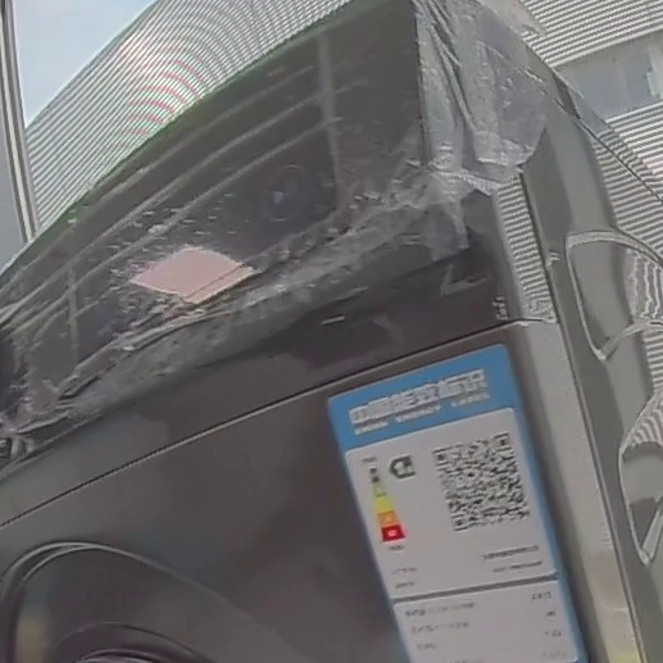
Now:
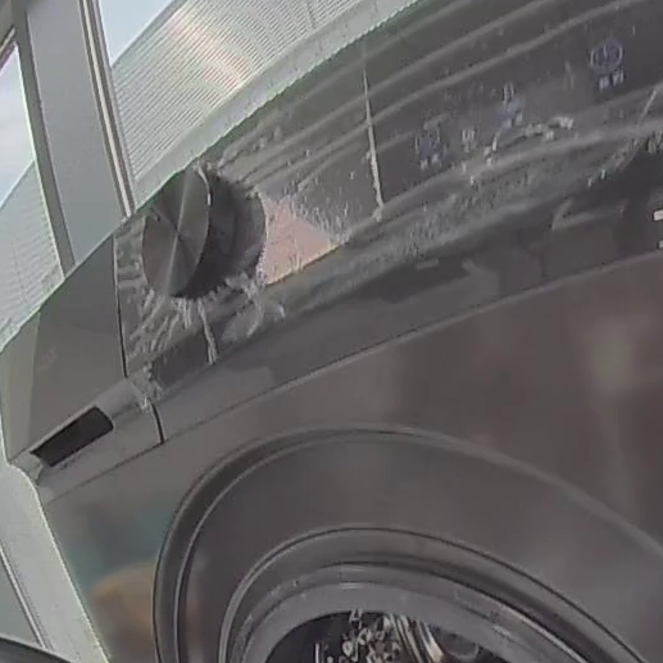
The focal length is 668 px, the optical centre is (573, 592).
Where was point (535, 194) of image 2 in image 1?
[172, 360]
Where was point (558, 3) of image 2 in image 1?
[186, 183]
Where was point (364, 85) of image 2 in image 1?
[71, 252]
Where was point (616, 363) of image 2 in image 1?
[250, 505]
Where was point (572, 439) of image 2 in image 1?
[231, 567]
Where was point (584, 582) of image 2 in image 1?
out of view
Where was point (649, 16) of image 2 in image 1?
[240, 195]
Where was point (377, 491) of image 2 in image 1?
[118, 598]
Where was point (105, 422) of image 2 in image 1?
out of view
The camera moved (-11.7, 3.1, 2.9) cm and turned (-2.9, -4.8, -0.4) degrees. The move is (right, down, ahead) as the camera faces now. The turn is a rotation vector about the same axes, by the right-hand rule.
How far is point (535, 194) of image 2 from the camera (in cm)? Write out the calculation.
Match in image 1: (172, 360)
Lens distortion: too large to triangulate
Depth ≈ 19.7 cm
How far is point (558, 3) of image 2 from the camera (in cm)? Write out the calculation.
Match in image 1: (186, 183)
Lens distortion: too large to triangulate
Depth ≈ 17.2 cm
